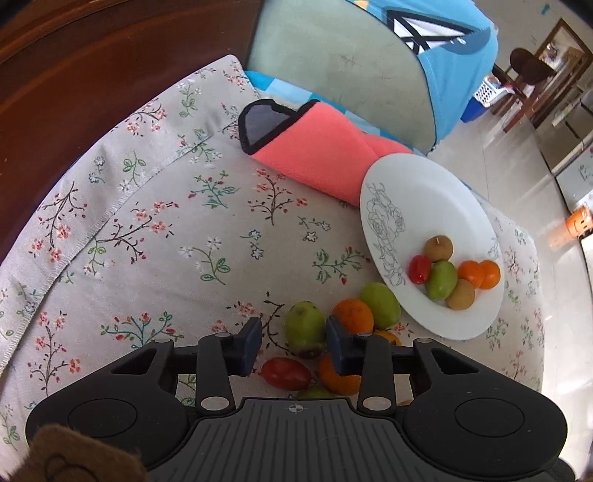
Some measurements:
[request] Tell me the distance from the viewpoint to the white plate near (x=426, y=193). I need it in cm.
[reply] 27.9 centimeters
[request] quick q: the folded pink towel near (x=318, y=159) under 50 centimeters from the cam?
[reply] Yes
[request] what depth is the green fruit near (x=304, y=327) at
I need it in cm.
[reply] 16.4 centimeters
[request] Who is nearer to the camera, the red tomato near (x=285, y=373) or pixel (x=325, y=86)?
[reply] The red tomato near (x=285, y=373)
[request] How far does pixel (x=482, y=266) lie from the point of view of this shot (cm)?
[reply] 23.7 centimeters
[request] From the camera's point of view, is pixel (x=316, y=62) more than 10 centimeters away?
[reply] Yes
